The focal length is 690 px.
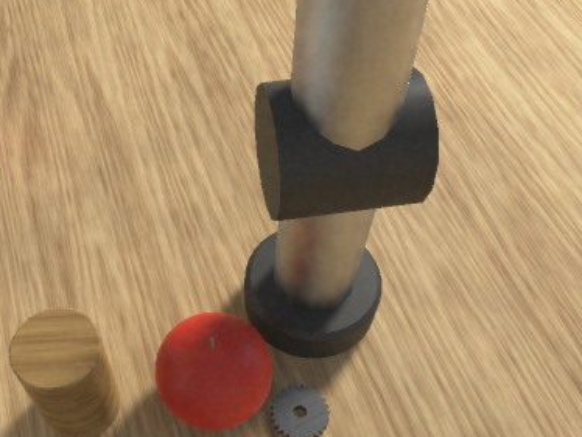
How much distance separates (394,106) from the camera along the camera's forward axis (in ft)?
1.09

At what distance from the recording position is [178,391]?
0.40m

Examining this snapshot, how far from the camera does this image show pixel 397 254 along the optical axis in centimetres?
54.1

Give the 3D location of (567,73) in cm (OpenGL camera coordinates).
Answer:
(24.8, 13.0, -67.3)

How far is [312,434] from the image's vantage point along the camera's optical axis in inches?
17.46

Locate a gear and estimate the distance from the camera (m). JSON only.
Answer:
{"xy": [294, 423], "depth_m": 0.447}

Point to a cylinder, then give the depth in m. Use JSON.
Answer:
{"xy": [66, 372], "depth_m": 0.371}

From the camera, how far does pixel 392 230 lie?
0.55 m

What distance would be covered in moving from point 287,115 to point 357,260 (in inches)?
5.15

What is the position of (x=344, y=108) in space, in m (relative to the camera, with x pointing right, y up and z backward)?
(0.023, 0.049, -0.322)

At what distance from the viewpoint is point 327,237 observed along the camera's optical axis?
15.62 inches

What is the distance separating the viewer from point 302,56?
317 mm

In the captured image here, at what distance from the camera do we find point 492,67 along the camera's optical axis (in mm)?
673
